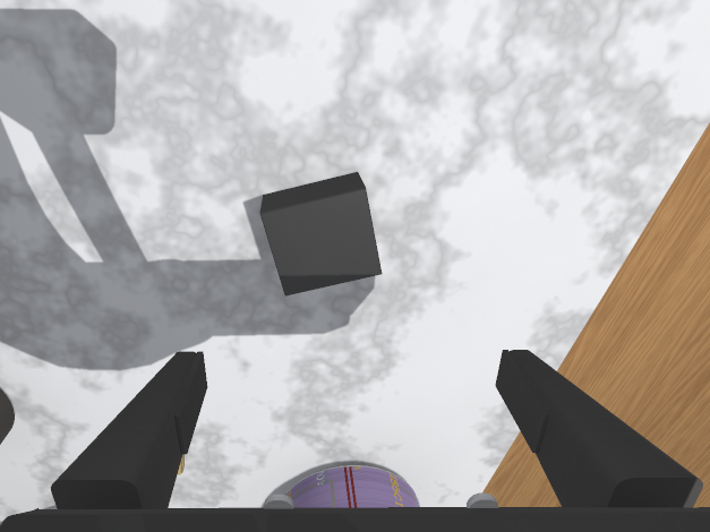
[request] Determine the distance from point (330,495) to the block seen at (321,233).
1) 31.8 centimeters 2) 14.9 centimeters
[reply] 2)
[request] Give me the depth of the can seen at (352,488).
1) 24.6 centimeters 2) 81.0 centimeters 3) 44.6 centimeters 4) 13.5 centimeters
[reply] 1)
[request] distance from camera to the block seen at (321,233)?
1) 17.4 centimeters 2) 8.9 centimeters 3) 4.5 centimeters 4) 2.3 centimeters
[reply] 1)
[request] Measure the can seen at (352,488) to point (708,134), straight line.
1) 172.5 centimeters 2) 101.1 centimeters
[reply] 2)
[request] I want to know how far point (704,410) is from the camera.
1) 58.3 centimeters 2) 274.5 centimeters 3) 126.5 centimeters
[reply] 3)
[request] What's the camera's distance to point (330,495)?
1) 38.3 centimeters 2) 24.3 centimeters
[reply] 2)
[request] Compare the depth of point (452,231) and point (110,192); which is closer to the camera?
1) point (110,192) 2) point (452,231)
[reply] 1)
